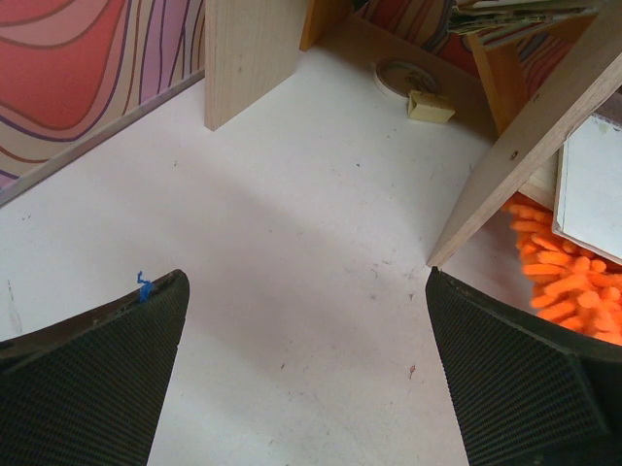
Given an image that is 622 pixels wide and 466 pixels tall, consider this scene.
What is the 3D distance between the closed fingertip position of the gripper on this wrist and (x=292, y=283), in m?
0.155

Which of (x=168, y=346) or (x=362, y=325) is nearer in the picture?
(x=168, y=346)

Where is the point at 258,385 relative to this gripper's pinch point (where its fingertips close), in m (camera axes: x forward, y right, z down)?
(0.104, -0.034, 0.084)

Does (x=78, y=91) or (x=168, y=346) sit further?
(x=78, y=91)

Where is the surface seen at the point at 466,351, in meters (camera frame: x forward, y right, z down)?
(0.111, 0.045, 0.035)

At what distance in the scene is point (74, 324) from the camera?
90 mm

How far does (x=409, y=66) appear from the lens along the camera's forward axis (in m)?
0.525

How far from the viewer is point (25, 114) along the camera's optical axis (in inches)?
13.20

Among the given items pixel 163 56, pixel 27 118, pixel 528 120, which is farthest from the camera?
pixel 163 56

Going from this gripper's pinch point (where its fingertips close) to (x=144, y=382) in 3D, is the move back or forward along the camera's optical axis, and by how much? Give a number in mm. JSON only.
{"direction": "back", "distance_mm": 39}

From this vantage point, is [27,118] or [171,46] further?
[171,46]

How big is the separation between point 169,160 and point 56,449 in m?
0.302

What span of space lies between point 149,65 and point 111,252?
0.836 ft

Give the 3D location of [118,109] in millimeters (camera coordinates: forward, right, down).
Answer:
(426, -217, -139)

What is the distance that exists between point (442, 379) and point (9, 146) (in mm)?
415

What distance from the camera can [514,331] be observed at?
86 mm

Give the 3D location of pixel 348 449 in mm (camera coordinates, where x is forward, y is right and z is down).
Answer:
(244, 24, 140)

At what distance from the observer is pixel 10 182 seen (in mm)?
354

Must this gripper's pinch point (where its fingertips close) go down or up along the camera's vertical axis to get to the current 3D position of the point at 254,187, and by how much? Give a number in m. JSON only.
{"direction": "up", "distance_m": 0.059}

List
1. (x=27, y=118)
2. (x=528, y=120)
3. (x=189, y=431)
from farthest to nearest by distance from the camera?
(x=27, y=118)
(x=528, y=120)
(x=189, y=431)

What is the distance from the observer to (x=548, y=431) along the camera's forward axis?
0.074 metres

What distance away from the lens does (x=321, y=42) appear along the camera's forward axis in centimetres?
52.0

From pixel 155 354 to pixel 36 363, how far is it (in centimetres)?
5.2

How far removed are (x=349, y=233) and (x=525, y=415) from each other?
0.266 metres

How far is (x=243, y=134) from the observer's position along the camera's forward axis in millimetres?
386

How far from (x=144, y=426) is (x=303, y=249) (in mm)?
221

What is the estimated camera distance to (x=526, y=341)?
0.081m
